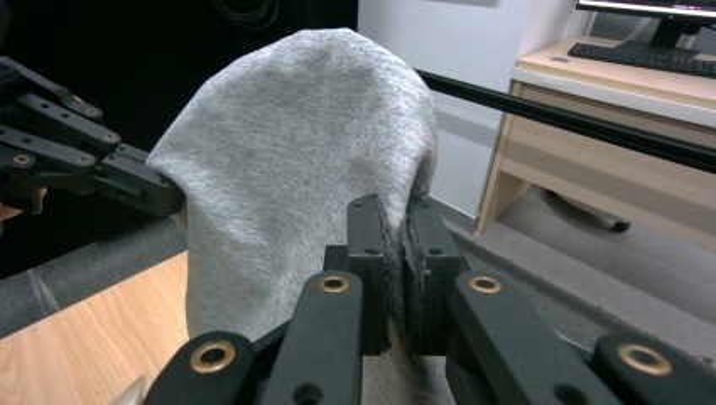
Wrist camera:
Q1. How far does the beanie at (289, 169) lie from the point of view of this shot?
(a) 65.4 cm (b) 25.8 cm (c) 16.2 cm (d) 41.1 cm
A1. (c)

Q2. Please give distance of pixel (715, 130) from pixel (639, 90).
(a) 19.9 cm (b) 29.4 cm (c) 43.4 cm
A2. (a)

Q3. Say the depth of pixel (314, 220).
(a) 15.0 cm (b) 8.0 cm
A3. (a)

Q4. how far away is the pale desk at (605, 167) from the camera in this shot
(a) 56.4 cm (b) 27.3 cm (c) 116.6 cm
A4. (c)

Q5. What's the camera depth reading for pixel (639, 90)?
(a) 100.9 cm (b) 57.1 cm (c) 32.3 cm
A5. (a)

